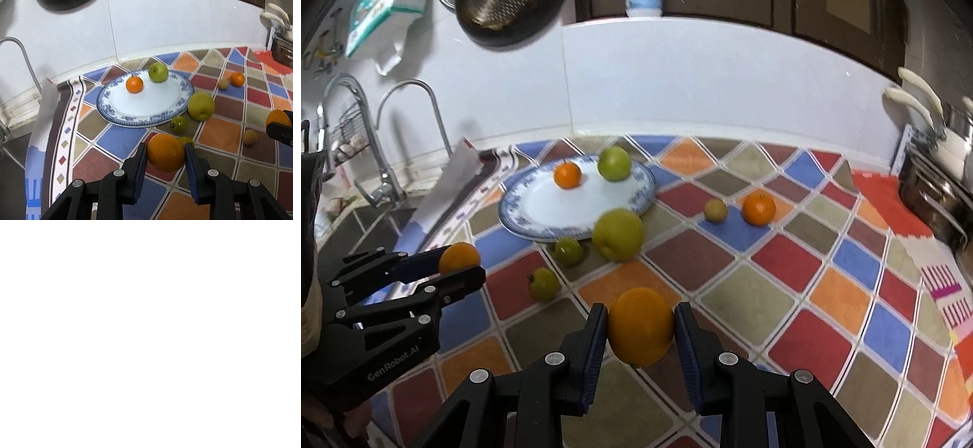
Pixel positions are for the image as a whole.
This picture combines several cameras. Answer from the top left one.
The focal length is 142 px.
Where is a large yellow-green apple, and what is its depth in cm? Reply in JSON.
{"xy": [200, 105], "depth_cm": 22.5}
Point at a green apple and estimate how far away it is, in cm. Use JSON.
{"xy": [158, 72], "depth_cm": 32.7}
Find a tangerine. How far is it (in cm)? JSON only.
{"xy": [134, 84], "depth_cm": 30.5}
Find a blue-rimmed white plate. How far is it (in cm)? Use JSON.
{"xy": [107, 105], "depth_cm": 28.0}
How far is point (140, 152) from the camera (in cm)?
10.2
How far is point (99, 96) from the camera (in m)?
0.299
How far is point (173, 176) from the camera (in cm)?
17.7
